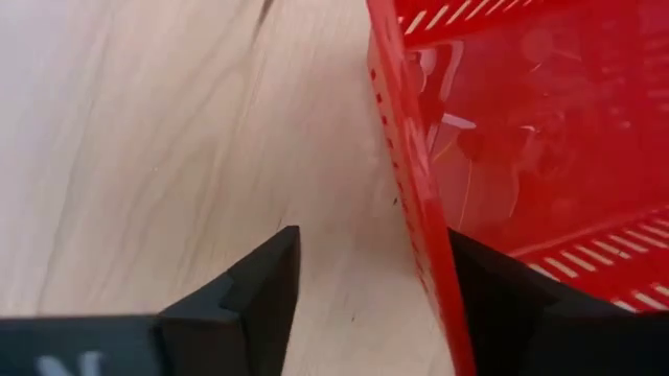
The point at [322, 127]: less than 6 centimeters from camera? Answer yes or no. No.
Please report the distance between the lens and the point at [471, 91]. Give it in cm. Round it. Its depth is about 12 centimeters.
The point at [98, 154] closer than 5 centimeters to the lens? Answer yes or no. No.
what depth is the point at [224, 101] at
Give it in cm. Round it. Around 11 centimeters.
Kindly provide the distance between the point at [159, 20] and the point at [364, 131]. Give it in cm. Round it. My estimate is 8 centimeters.
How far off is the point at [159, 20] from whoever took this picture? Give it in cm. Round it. It's roughly 11 centimeters from the lens.
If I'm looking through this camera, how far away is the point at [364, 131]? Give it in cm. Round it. The point at [364, 131] sits about 12 centimeters away.
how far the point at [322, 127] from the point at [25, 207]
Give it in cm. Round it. Somewhere around 10 centimeters.
